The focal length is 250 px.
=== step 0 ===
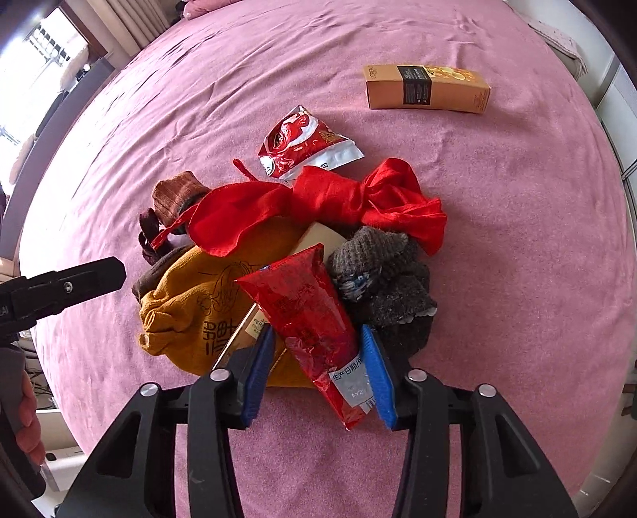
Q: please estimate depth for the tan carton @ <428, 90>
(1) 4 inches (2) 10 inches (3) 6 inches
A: 3
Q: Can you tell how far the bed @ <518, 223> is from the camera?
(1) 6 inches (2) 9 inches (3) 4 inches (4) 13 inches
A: 1
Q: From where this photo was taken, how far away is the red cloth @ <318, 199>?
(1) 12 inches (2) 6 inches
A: 2
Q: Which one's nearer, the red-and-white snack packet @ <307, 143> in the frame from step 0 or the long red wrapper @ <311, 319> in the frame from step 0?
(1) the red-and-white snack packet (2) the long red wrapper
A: 2
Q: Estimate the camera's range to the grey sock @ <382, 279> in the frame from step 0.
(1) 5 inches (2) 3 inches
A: 1
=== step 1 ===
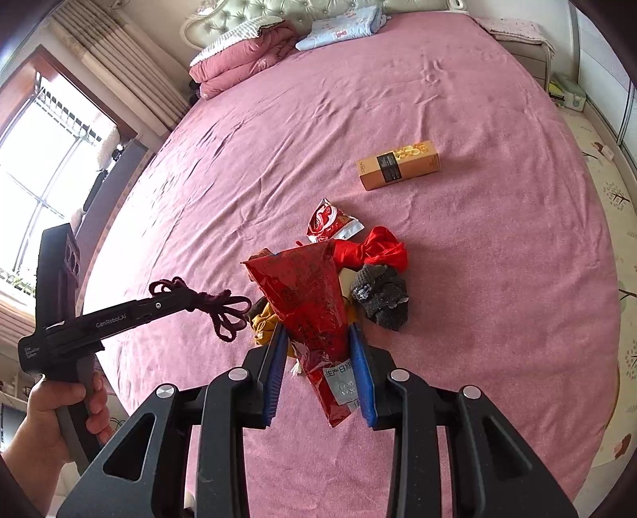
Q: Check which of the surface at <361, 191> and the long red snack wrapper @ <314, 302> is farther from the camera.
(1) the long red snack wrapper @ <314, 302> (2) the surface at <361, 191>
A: 2
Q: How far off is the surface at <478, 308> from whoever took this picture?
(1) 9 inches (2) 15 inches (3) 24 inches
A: 1
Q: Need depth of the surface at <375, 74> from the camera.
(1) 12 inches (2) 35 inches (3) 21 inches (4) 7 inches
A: 3
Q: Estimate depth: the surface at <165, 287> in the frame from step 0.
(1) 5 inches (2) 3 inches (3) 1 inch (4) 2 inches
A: 1
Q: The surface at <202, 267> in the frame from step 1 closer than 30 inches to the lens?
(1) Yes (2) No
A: 1
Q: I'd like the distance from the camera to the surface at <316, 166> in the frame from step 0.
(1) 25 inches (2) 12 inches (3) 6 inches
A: 3
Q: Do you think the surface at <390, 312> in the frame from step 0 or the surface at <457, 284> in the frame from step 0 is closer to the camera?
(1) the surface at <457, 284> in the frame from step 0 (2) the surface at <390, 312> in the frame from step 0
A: 2
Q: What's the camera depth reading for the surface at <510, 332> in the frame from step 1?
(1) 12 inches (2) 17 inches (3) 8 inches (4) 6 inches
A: 3
